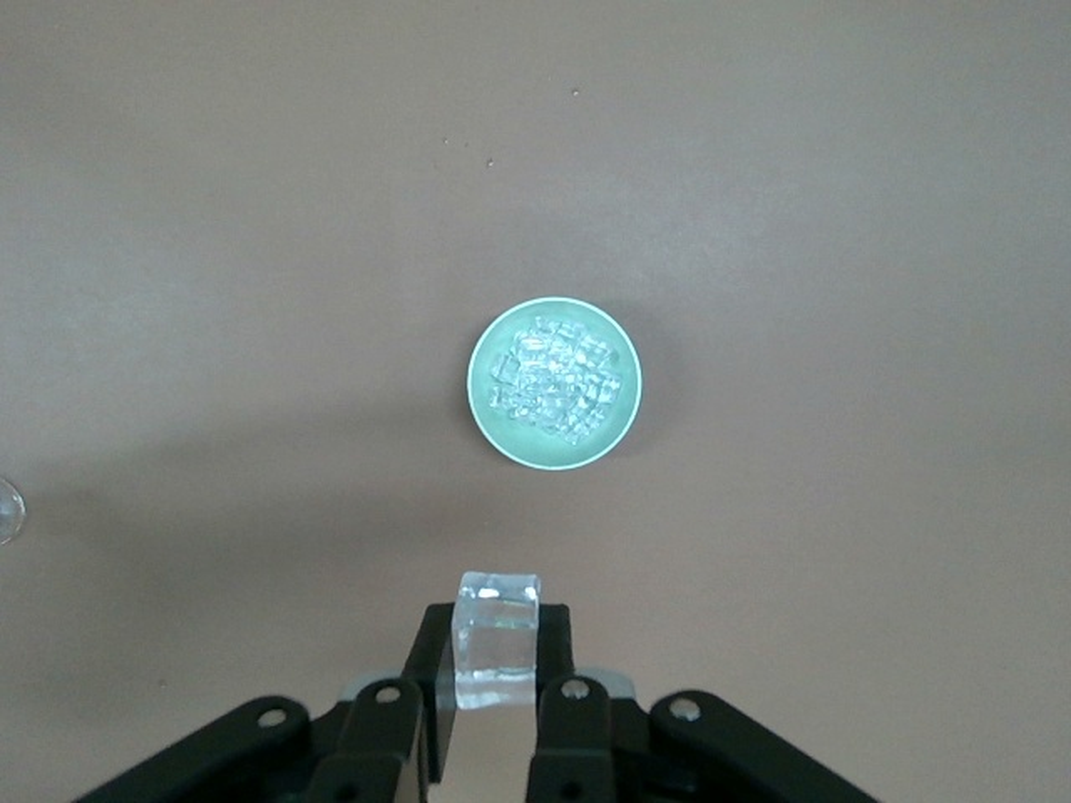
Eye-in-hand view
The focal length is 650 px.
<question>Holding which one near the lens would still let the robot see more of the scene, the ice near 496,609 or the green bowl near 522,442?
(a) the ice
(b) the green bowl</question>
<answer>a</answer>
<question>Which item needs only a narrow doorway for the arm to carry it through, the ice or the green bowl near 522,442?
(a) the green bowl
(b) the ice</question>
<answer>b</answer>
